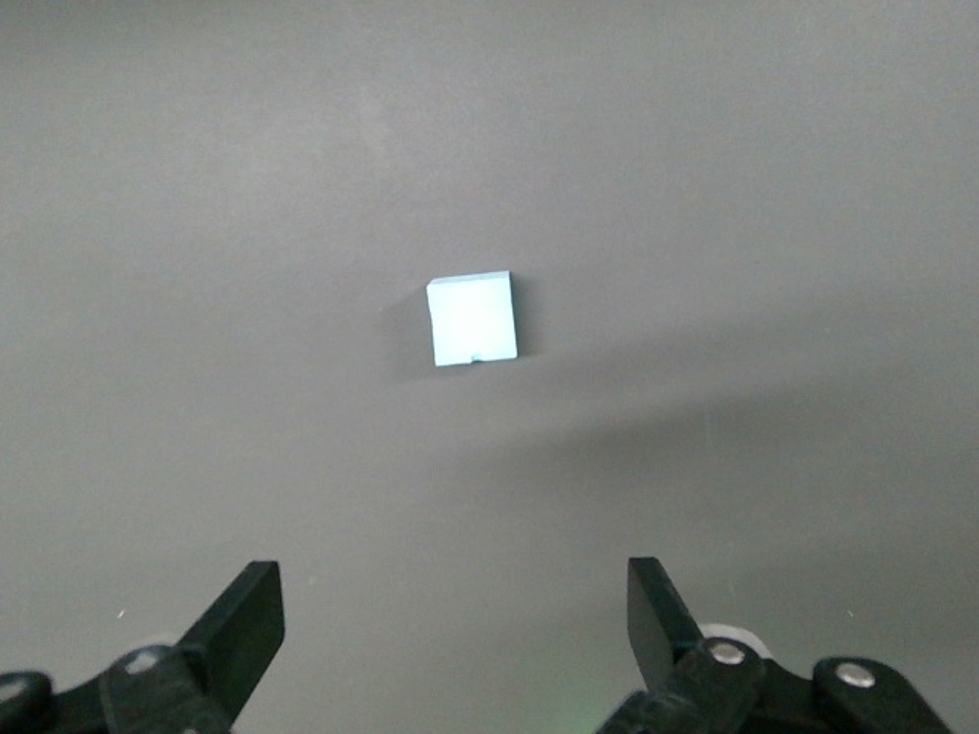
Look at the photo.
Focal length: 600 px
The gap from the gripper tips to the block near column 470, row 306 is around 28.7 cm.
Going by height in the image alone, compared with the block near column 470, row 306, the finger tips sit lower.
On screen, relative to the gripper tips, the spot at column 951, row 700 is lower.
